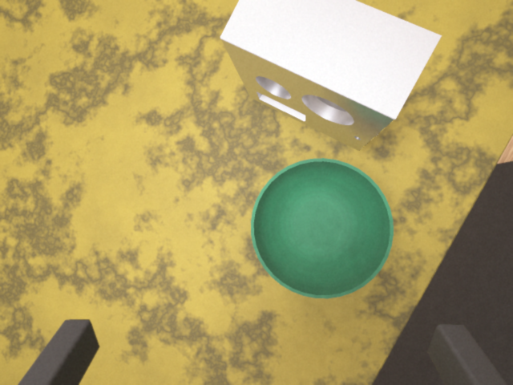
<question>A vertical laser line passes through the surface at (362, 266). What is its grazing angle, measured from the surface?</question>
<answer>25°</answer>
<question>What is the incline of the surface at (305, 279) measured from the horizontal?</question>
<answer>62°</answer>
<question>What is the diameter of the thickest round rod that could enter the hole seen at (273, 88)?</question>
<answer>3.5 cm</answer>
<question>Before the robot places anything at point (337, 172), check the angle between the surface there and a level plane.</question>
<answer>64°</answer>
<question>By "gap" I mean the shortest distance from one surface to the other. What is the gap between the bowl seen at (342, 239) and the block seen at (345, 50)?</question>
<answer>2.5 cm</answer>
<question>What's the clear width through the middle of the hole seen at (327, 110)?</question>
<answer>4.7 cm</answer>
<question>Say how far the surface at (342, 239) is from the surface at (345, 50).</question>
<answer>18.6 cm</answer>
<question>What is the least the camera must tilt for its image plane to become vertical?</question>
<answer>81°</answer>
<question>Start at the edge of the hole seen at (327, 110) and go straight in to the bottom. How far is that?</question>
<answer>1.2 cm</answer>
